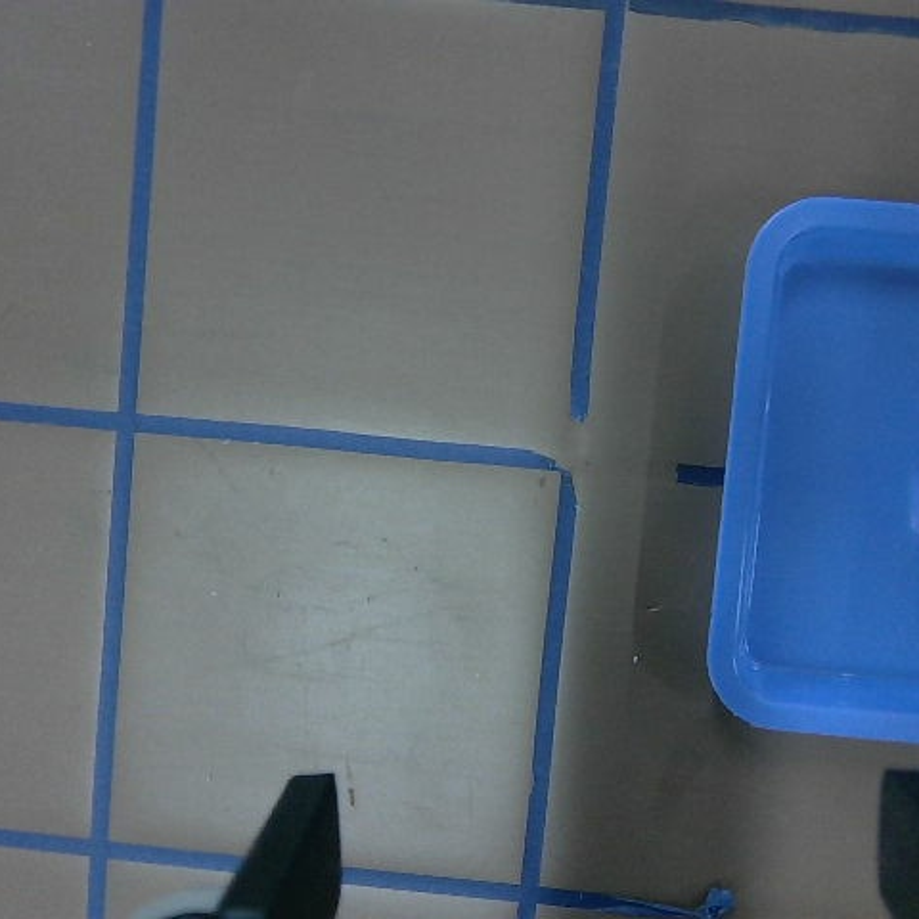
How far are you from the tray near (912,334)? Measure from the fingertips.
37 cm in a straight line.
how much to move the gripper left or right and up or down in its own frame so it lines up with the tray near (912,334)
It's 18 cm right and 9 cm up in the gripper's frame.
